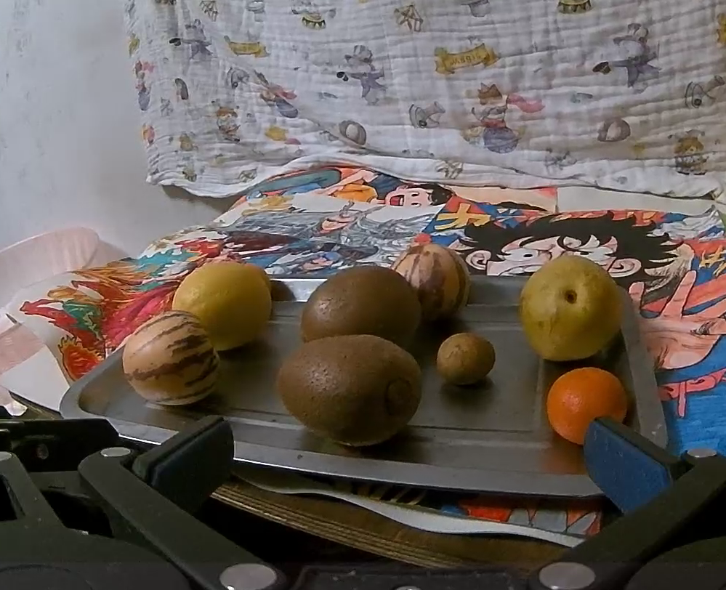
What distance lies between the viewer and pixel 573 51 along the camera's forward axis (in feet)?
1.637

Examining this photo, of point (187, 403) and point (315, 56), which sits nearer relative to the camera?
point (187, 403)

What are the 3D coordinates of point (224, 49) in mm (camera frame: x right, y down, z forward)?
(-202, -345, 699)

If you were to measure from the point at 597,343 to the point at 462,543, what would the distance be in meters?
0.122

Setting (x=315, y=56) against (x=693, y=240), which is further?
(x=315, y=56)

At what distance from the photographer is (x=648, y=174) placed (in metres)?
0.519

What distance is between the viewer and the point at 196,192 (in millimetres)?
822

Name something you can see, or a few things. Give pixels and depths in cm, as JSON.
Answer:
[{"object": "dark metal tray", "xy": [476, 429], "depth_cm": 23.6}, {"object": "yellow-green pear", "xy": [570, 307], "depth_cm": 24.3}, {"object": "striped melon", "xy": [171, 360], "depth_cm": 25.8}, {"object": "lemon", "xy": [223, 304], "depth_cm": 31.5}, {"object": "small brown fruit", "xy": [465, 358], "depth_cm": 26.1}, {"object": "small orange", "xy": [585, 402], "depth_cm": 20.3}]

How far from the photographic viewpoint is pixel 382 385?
21.6 cm

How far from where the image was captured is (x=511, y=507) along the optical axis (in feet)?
0.611

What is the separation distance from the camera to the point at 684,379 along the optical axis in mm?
224

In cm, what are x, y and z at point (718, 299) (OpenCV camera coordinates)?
(21.2, 0.3, 27.6)

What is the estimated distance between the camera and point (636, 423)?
0.198 m

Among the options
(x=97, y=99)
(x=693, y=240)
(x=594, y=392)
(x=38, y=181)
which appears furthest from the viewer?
(x=38, y=181)

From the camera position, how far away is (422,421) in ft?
0.815

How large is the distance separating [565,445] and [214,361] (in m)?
0.176

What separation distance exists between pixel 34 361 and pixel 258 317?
203 millimetres

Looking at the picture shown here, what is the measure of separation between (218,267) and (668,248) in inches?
13.29
